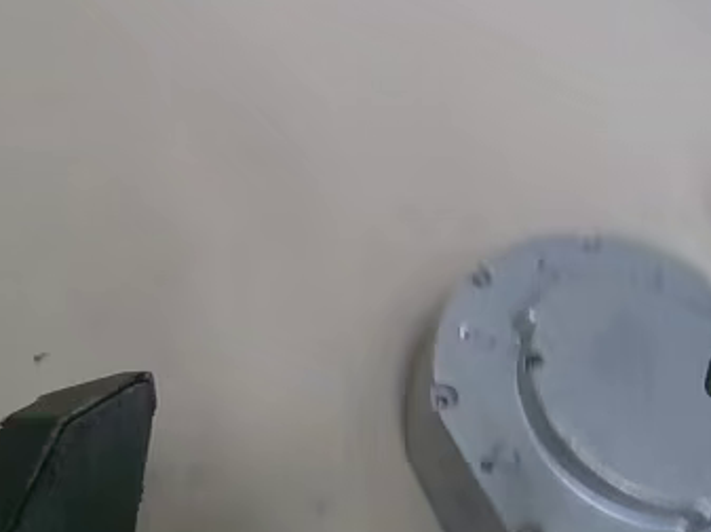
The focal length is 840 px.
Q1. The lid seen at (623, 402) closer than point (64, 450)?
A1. no

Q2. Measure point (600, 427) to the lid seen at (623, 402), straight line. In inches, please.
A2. 0.4 inches

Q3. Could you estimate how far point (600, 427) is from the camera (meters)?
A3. 0.172 meters

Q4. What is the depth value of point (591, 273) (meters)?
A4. 0.206 meters

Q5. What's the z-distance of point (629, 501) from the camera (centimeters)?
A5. 16.6 centimeters

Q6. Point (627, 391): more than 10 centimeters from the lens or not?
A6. yes

